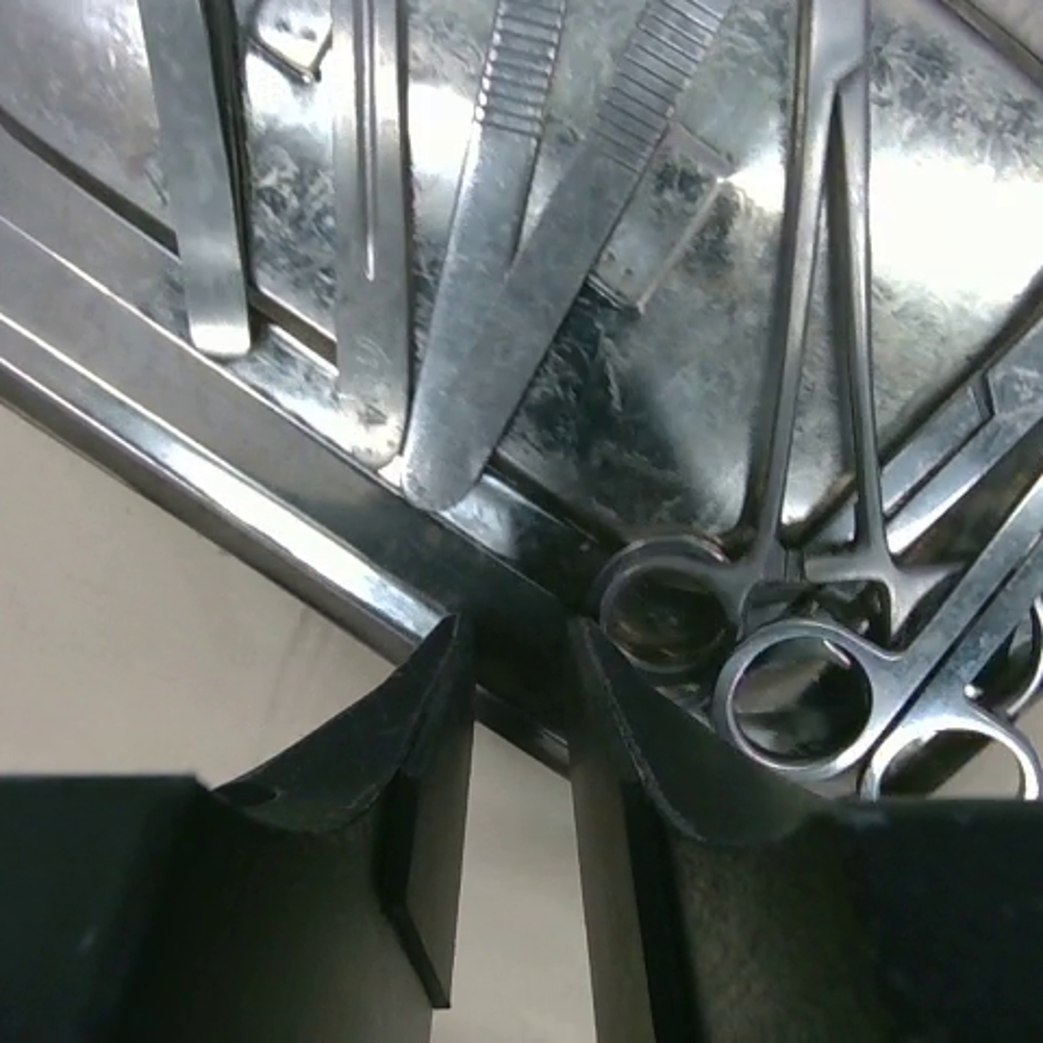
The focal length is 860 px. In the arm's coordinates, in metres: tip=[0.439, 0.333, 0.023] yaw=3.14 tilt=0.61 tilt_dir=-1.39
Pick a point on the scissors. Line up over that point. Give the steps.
Scissors: pixel (915, 685)
Where the gripper would land: (517, 637)
Gap right in the image: about 0.065 m
Gap up in the image: about -0.003 m
Image right, in the arm's axes = (cos(yaw), sin(yaw)) = (cos(3.14), sin(3.14)) = (-1.000, 0.002)
Image up, in the arm's axes = (-sin(yaw), cos(yaw)) = (-0.002, -1.000)
Move = gap right * image right + gap up * image up = 0.065 * (-1.000, 0.002) + (-0.003) * (-0.002, -1.000) = (-0.065, 0.003) m
Target = tip + move = (0.439, 0.333) + (-0.065, 0.003) = (0.374, 0.336) m
Distance to move = sqrt((-0.065)^2 + 0.003^2) = 0.065 m
Already lined up (within 0.02 m)? 0.065 >= 0.02, so no
